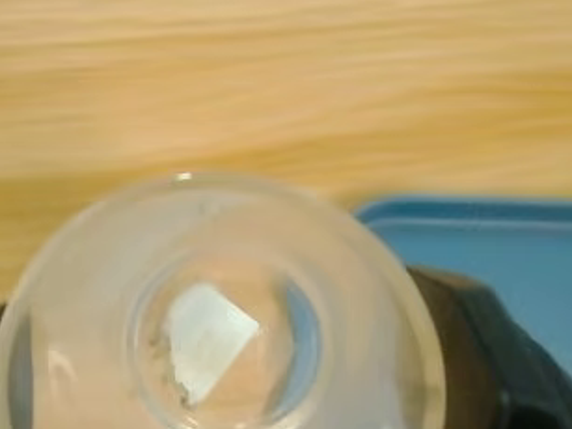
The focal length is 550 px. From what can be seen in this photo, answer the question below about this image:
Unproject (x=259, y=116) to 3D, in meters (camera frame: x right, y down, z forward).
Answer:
(-0.012, -0.041, 0.248)

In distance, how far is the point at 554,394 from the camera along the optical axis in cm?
8.0

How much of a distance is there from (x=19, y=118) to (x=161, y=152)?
6.0 centimetres

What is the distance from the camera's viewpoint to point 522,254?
0.26m

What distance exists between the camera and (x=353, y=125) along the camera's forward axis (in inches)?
10.06

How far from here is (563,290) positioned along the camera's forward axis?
26.5 cm

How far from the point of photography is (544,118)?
0.893 ft

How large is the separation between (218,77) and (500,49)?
12.2 centimetres

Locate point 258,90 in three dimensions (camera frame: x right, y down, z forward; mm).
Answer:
(-13, -51, 249)

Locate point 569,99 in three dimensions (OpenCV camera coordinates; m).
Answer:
(0.122, -0.047, 0.275)

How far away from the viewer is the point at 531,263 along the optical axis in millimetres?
263

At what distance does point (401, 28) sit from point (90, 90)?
0.13 metres

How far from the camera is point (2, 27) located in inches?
9.09

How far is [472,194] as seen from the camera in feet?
0.86

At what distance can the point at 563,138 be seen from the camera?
273 millimetres

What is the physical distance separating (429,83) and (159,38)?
0.12 m

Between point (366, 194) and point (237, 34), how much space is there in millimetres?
86

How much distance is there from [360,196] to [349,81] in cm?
4.9
